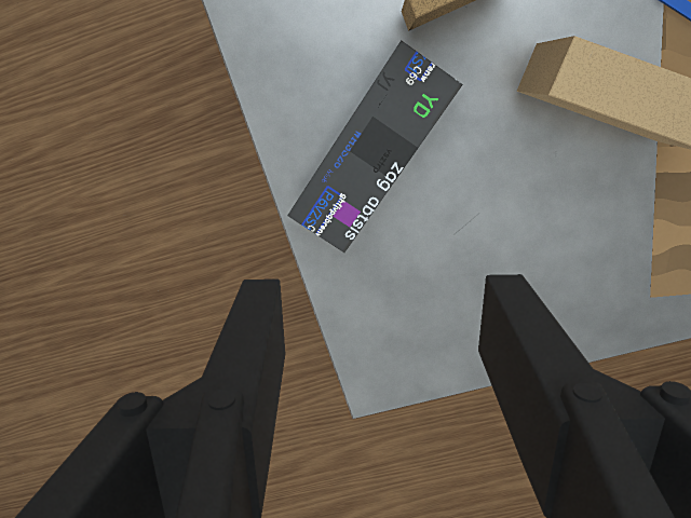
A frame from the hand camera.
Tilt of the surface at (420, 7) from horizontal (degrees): 1
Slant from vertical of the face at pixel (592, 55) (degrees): 90
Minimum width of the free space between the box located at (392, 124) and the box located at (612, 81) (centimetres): 5
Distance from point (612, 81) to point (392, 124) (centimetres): 16
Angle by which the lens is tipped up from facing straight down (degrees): 18
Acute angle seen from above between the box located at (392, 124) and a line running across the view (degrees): 56
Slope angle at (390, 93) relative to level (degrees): 0
